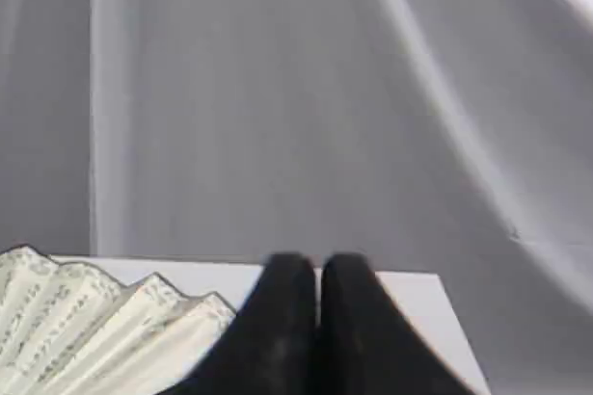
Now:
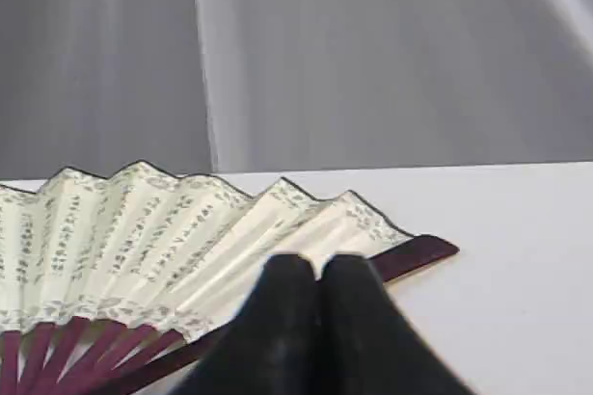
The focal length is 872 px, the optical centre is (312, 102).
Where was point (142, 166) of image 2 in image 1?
[25, 250]
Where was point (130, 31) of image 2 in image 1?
[23, 68]
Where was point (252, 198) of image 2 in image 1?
[125, 289]
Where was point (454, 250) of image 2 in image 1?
hidden
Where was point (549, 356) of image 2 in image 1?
out of view
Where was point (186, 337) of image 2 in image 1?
out of view
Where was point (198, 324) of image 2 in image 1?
out of view
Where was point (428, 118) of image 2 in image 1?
[303, 179]
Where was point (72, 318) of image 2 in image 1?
out of view
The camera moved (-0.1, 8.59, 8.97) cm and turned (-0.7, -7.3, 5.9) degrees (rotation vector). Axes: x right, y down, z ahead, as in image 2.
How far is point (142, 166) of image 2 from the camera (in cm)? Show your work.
Same point in image 1: (25, 250)
Lens distortion: small
Without the rotation = (25, 250) rotated by (0.7, 7.3, -5.9) degrees = (159, 257)
Parallax in y = 257 − 166 = 91 px
Pixels from centre = 257 − 102 = 155 px
Depth = (focal length × move down − pixels from centre × move ahead) ÷ parallax = (872 × 8.59 − 155 × 8.97) ÷ 91 = (7490.48 − 1390.35) ÷ 91 = 6100.13 ÷ 91 = 67.0 cm
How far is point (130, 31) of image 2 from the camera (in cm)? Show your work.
Same point in image 1: (23, 68)
Lens distortion: small
Without the rotation = (23, 68) rotated by (0.7, 7.3, -5.9) degrees = (139, 82)
Parallax in y = 82 − 31 = 51 px
Pixels from centre = 82 − 102 = -20 px
Depth = (focal length × move down − pixels from centre × move ahead) ÷ parallax = (872 × 8.59 − (-20) × 8.97) ÷ 51 = (7490.48 − (-179.4)) ÷ 51 = 7669.88 ÷ 51 = 150.4 cm
